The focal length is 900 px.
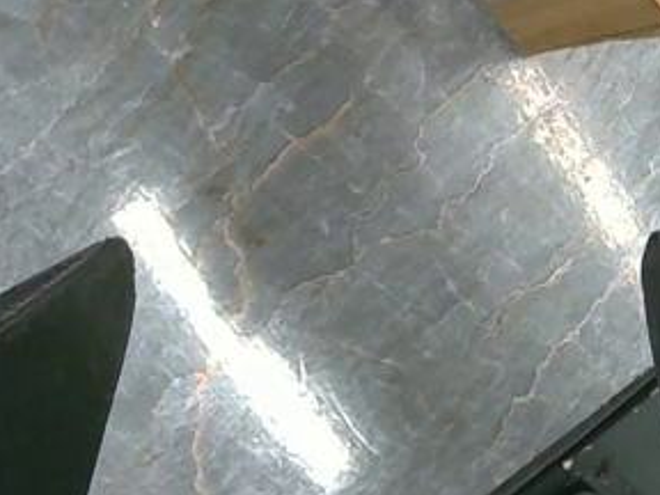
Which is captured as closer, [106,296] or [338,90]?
[106,296]

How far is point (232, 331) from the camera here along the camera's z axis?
400mm

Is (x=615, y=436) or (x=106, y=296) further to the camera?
(x=615, y=436)

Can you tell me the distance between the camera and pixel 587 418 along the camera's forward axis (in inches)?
16.75

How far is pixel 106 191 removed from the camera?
1.270 ft

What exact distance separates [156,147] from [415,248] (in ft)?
0.397

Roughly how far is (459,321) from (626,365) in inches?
3.29

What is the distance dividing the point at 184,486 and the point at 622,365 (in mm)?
205

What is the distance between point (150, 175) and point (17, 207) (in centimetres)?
5.6

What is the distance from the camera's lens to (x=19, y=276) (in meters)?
0.389

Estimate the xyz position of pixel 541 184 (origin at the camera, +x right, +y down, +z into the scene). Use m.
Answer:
(0.097, -0.029, 0.405)

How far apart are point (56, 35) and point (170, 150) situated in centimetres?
6.7

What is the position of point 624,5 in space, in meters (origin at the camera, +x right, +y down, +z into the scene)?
(0.095, -0.078, 0.278)

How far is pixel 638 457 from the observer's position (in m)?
0.424

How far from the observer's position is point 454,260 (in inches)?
15.96

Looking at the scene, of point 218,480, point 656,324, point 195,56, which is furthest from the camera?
point 218,480

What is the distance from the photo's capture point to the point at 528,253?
1.339 feet

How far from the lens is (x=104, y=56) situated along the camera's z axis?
38.0 centimetres

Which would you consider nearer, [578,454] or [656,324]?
[656,324]

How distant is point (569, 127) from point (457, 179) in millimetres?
58

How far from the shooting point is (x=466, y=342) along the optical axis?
1.348 feet

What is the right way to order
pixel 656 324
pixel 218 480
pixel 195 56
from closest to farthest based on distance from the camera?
1. pixel 656 324
2. pixel 195 56
3. pixel 218 480

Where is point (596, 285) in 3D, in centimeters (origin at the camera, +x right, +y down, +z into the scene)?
(12.4, 1.7, 41.3)
